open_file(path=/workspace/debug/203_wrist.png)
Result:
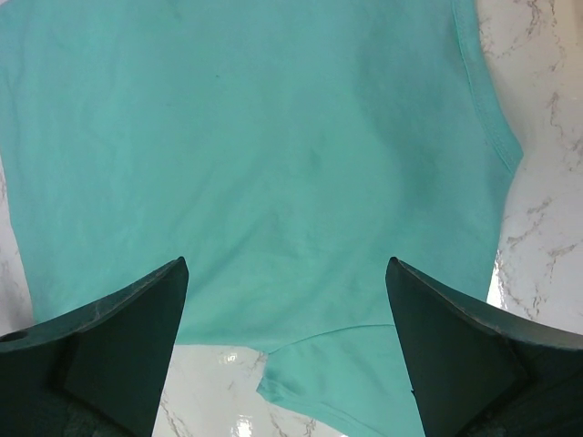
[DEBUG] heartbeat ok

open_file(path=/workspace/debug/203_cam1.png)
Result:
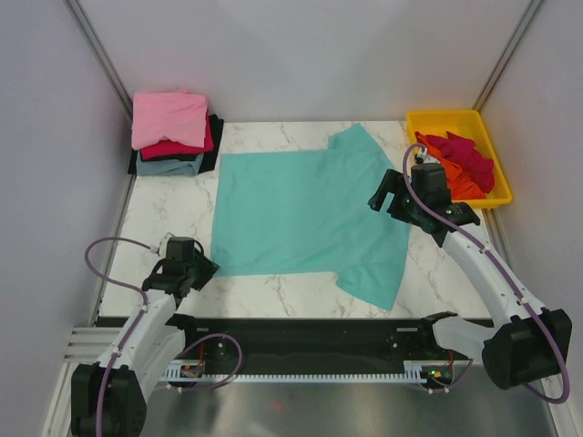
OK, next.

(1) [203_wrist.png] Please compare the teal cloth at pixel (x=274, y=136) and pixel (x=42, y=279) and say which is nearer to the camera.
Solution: the teal cloth at pixel (x=274, y=136)
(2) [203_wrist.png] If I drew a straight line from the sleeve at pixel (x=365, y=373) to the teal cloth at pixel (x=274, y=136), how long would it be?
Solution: roughly 22.5cm
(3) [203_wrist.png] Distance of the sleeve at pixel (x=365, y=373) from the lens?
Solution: roughly 31.2cm
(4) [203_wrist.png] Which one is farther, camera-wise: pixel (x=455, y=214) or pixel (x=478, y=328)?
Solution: pixel (x=455, y=214)
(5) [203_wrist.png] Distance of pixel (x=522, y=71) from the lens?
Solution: roughly 24.2cm
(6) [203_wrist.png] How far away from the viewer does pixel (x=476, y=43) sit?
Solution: roughly 25.1cm
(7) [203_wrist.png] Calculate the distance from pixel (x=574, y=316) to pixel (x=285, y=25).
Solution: roughly 31.6cm
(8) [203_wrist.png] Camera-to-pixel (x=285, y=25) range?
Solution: roughly 30.5cm
